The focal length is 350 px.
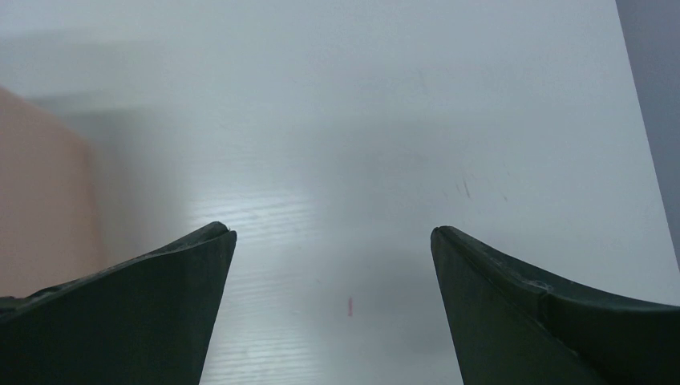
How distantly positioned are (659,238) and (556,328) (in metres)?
0.351

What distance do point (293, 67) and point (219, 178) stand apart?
11.7 centimetres

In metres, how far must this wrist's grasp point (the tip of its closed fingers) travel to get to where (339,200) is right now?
0.146

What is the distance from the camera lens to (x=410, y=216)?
0.298 metres

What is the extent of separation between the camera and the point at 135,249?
278 mm

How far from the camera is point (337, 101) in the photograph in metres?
0.307

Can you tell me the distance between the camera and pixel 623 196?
0.313 metres

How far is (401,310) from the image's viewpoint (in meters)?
0.287

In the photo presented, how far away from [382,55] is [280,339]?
0.261 metres

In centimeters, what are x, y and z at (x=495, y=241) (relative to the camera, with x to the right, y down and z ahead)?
(13.7, 4.3, 29.8)

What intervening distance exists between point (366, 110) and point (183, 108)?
15.8 centimetres

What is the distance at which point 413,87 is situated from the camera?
313mm

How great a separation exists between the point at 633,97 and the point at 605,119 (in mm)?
37

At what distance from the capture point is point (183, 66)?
29.8 centimetres

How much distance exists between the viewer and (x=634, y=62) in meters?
0.348

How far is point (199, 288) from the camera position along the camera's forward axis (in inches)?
4.47

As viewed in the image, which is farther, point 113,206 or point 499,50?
point 499,50

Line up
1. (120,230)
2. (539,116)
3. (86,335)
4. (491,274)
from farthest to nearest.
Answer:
(539,116)
(120,230)
(491,274)
(86,335)

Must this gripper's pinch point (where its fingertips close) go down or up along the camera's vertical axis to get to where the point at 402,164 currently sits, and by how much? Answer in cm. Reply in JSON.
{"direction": "up", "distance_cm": 4.2}

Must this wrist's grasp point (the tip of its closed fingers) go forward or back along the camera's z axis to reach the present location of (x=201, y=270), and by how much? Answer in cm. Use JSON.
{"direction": "back", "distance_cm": 3.4}

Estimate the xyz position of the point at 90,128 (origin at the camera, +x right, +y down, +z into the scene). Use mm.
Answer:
(-207, -52, 286)

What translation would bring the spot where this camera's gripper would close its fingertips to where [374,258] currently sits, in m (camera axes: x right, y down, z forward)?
(0.034, 0.039, 0.141)

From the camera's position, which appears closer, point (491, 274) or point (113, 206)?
point (491, 274)

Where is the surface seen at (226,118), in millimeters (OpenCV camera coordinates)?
(-95, -62, 296)

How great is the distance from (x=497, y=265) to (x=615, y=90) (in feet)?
1.120

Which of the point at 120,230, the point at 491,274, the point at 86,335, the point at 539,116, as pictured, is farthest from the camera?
the point at 539,116

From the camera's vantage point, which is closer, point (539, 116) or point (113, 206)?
point (113, 206)
